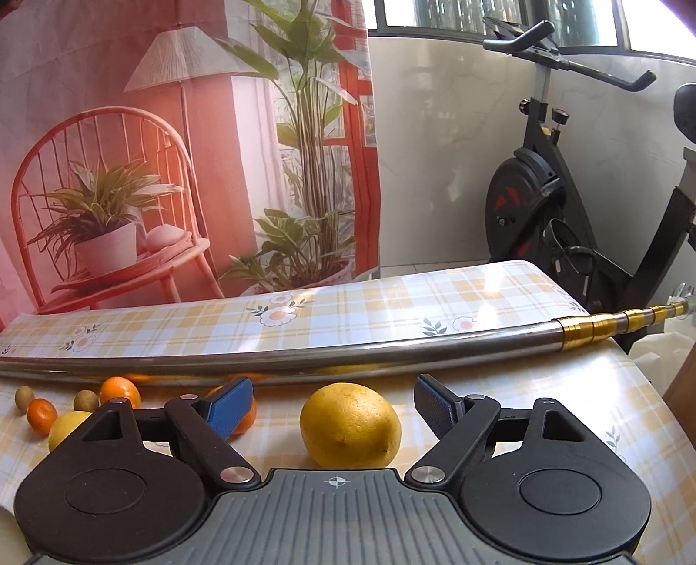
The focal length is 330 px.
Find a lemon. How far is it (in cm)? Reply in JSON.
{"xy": [349, 426], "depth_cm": 15.7}
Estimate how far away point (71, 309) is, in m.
0.53
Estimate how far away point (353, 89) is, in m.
0.70
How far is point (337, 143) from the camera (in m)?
0.75
